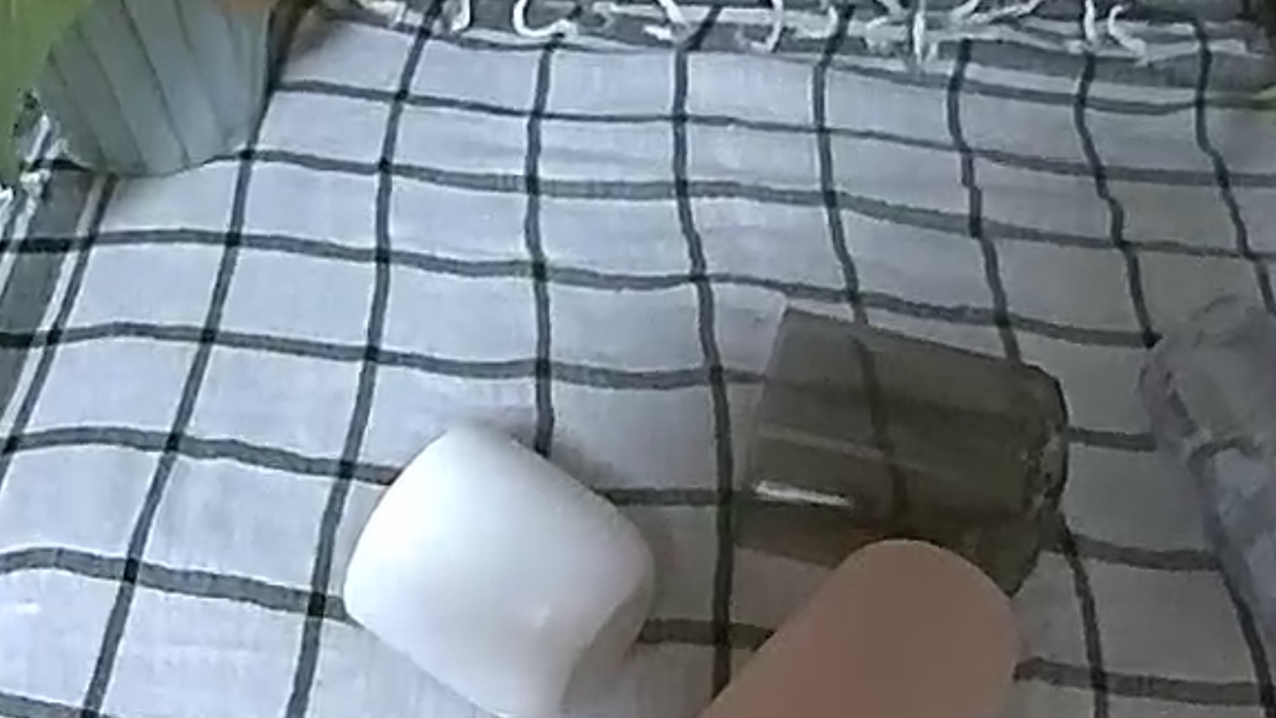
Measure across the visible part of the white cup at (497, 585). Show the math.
True size ≈ 6.5 cm
Opposite edges: (434, 680), (569, 477)
Apparent size = √((569 − 434)² + (680 − 477)²) = 244 px
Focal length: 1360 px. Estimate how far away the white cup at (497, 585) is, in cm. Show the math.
Depth = focal length × true size ÷ apparent size = 1360 × 6.5 ÷ 244 = 36.2 cm
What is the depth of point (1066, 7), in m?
0.599
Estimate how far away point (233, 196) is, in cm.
54.7
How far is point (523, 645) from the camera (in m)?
0.344
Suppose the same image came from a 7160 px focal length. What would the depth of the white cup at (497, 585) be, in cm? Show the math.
Depth = focal length × true size ÷ apparent size = 7160 × 6.5 ÷ 244 = 190.7 cm
